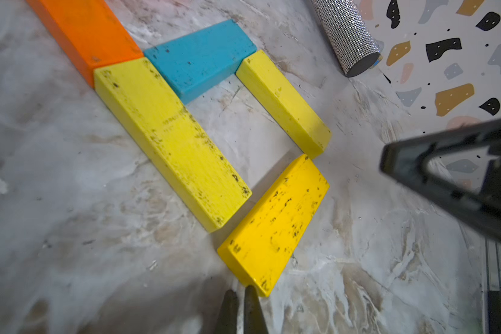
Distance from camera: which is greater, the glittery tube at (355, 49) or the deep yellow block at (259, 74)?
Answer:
the glittery tube
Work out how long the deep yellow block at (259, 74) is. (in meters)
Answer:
around 0.089 m
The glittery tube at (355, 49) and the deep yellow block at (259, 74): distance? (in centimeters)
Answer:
around 17.8 cm
